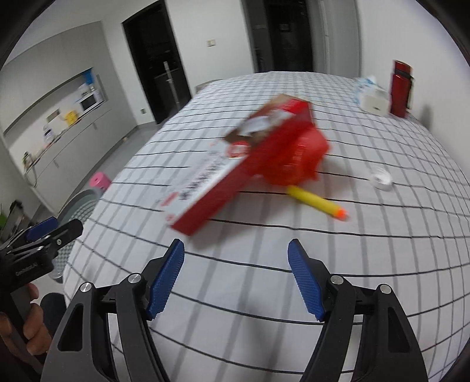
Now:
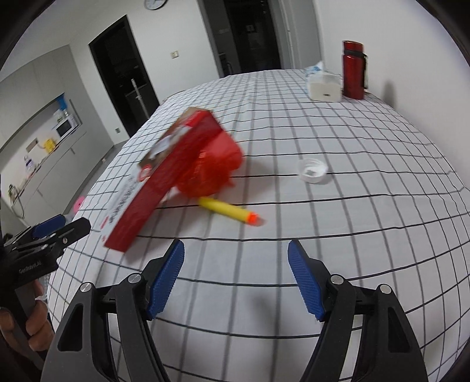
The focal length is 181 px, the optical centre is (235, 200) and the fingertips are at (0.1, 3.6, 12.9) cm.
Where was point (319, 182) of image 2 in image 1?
[384, 189]
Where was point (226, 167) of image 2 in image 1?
[314, 161]
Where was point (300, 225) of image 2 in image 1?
[376, 224]
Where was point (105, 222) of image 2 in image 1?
[171, 198]
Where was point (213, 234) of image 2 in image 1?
[304, 224]
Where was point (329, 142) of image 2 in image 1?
[386, 155]
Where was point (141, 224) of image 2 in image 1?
[218, 206]
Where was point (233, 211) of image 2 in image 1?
[325, 204]
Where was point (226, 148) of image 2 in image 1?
[318, 142]
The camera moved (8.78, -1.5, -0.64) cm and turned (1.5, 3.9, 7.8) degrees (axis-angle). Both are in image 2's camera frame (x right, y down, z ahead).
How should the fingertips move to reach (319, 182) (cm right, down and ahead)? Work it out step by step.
Match in image 1: (384, 189)
Lens distortion: too large to triangulate
Depth by eye ≈ 21.0 cm
Right of the camera ≈ 10.5 cm
Down from the camera ≈ -2.3 cm
Offset = (right, down, depth) - fingertips = (10.5, -2.3, 21.0) - (0.1, 3.6, 12.9) = (10.4, -5.9, 8.1) cm
Between the fingers? no
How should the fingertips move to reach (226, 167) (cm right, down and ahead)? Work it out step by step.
Match in image 1: (314, 161)
Lens distortion: too large to triangulate
Depth by eye ≈ 21.3 cm
Right of the camera = (x - centre x) * depth / focal length = (226 - 235) * 21.3 / 181 = -1.1 cm
Down from the camera = (y - centre y) * depth / focal length = (167 - 200) * 21.3 / 181 = -3.9 cm
Offset = (right, down, depth) - fingertips = (-1.1, -3.9, 21.3) - (0.1, 3.6, 12.9) = (-1.2, -7.5, 8.4) cm
Between the fingers? no
